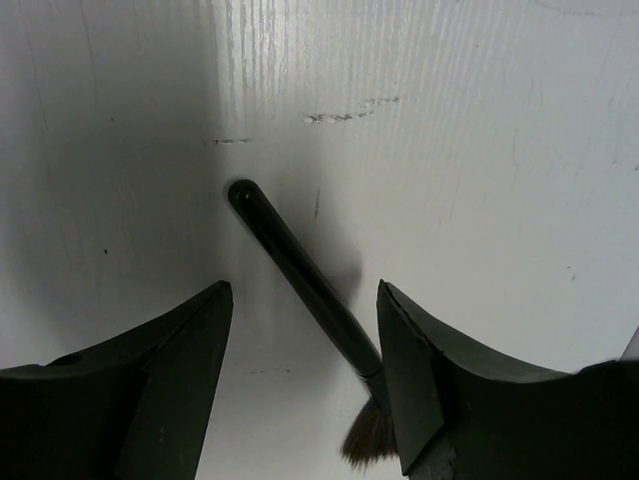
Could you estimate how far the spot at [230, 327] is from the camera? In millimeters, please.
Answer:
158
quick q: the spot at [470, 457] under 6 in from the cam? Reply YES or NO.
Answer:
YES
